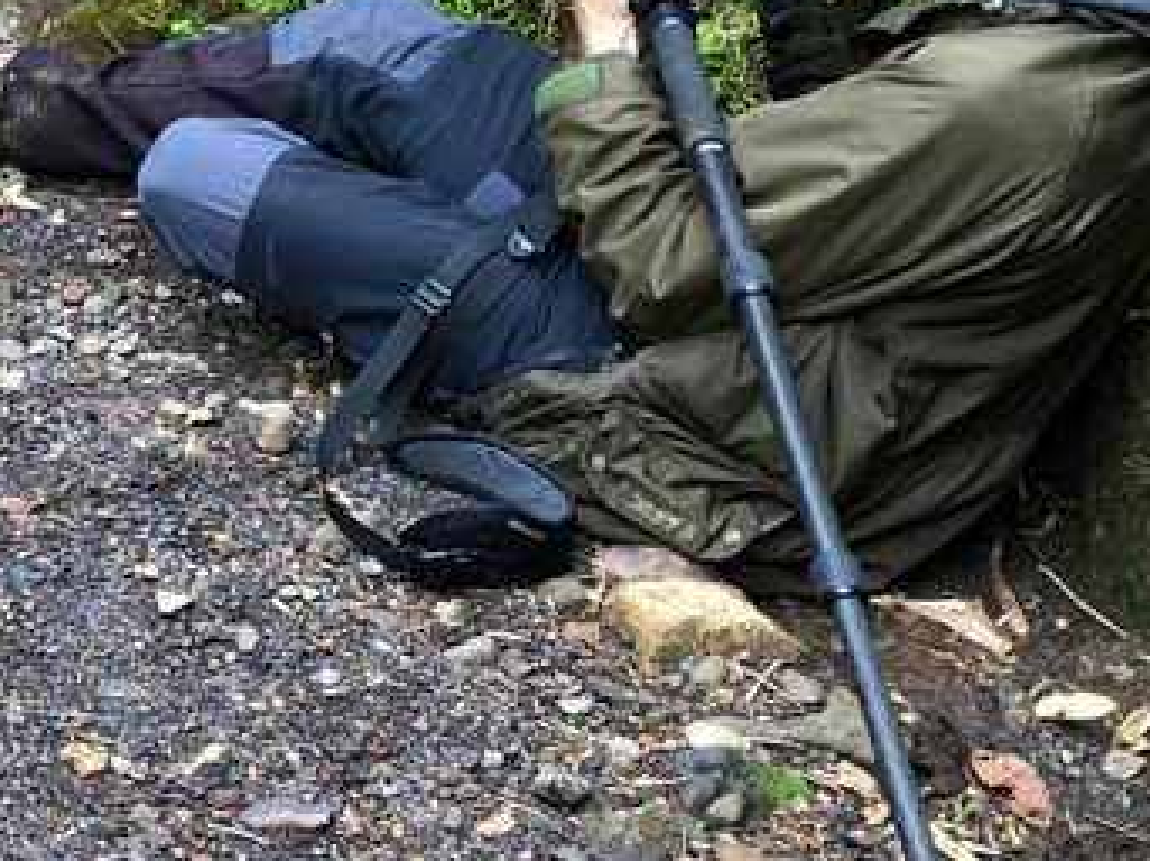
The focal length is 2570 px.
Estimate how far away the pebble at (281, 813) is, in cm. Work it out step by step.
Opposite edges: (241, 813), (333, 819)
True span ≈ 12.0 cm
Span in the image = √((333 − 241)² + (819 − 813)²) = 92 px
Depth = focal length × true span / span in the image = 2570 × 12.0 / 92 = 335.2 cm
